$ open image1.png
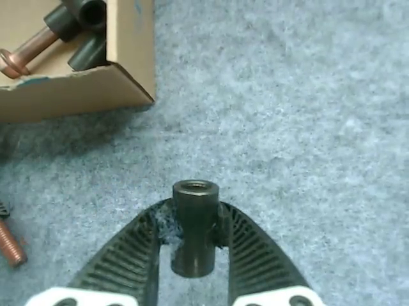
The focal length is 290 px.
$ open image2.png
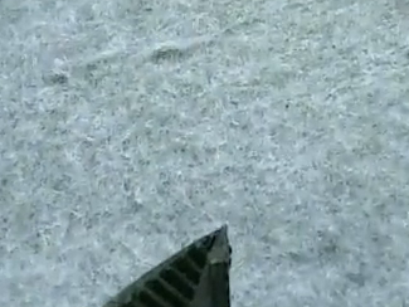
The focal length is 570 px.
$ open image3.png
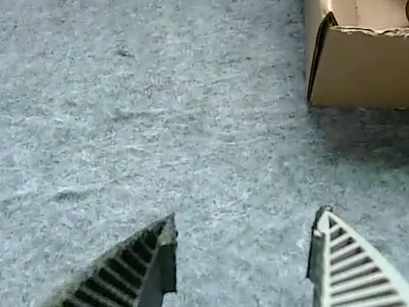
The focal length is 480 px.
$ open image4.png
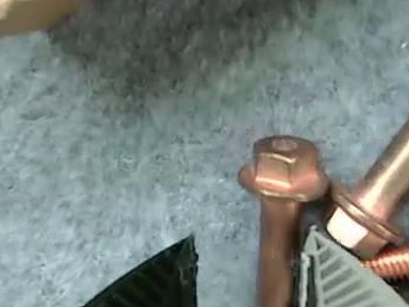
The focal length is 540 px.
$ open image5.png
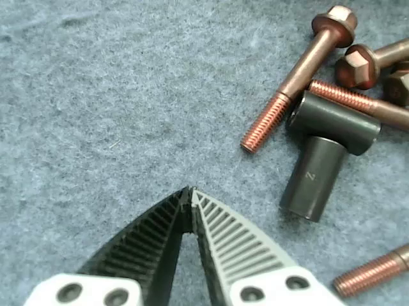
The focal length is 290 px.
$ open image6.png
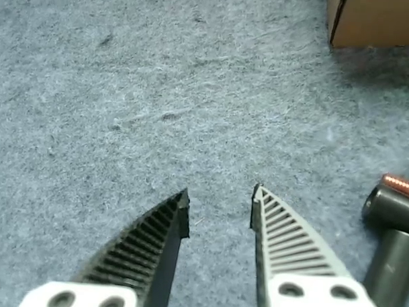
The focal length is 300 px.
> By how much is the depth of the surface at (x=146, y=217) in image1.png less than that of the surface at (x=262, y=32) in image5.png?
3.3 cm.
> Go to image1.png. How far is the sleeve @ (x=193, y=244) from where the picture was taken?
10.8 cm.
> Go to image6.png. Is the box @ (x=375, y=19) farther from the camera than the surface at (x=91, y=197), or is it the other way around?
The surface at (x=91, y=197).
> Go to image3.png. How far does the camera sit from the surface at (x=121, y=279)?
10.3 cm.
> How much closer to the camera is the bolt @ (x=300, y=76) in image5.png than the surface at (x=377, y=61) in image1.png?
2.7 cm.
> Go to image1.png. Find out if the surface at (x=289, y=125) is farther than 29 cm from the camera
No.
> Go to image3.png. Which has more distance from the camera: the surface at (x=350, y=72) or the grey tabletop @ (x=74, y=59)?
The grey tabletop @ (x=74, y=59).
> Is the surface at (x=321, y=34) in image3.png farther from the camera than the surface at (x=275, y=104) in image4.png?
Yes.
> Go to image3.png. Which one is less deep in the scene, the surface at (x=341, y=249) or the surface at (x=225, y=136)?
The surface at (x=341, y=249).
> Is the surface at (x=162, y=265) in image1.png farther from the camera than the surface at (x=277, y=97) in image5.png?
Yes.
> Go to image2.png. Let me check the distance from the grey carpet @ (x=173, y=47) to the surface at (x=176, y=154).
3.4 cm.
